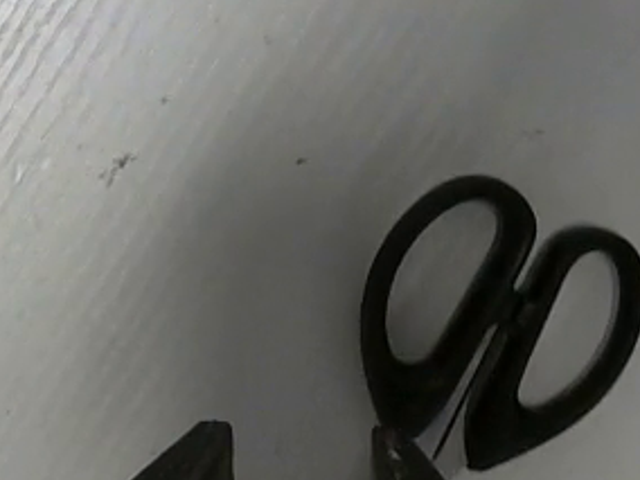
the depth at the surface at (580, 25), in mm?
About 193 mm

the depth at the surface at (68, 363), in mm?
About 184 mm

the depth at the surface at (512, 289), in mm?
About 195 mm

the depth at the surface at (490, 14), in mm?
About 189 mm

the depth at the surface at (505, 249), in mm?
About 194 mm

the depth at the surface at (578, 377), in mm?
About 208 mm

